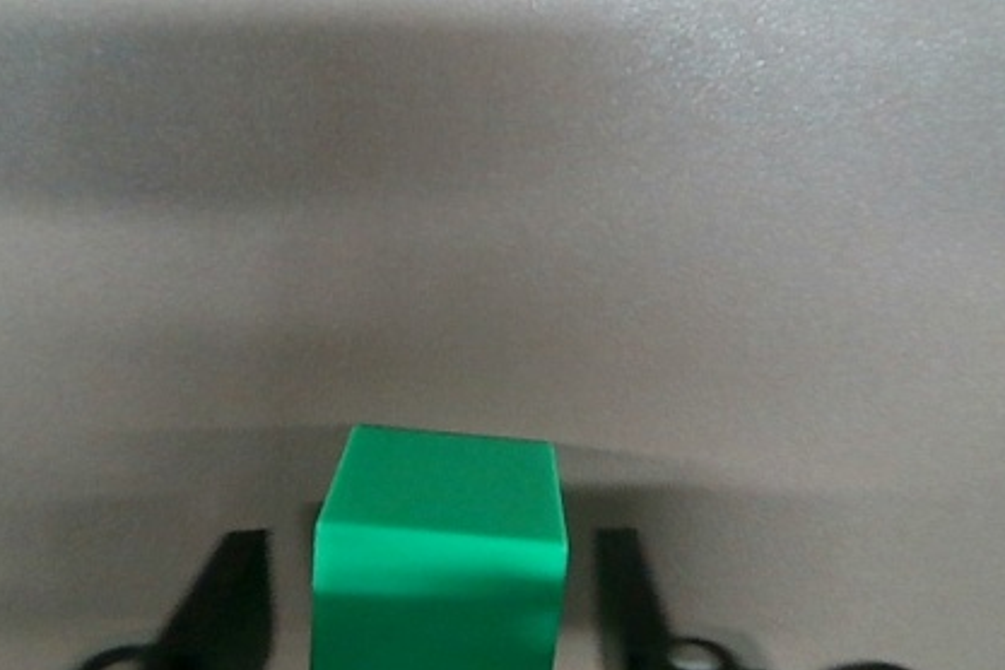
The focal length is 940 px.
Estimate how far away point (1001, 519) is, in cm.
15.9
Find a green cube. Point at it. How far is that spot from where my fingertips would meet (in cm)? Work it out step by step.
Where the fingertips would meet: at (431, 572), depth: about 16.4 cm
Green cube: at (442, 531), depth: about 12.8 cm
Ahead = object depth - fingertip depth = 12.8 - 16.4 = -3.6 cm
Right of the fingertips: about 0.4 cm
Down from the fingertips: about -1.9 cm
Straight-line distance = sqrt(ahead^2 + right^2 + down^2) = sqrt((-3.6)^2 + 0.4^2 + (-1.9)^2) = 4.1 cm
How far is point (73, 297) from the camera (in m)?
0.15
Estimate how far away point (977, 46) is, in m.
0.14
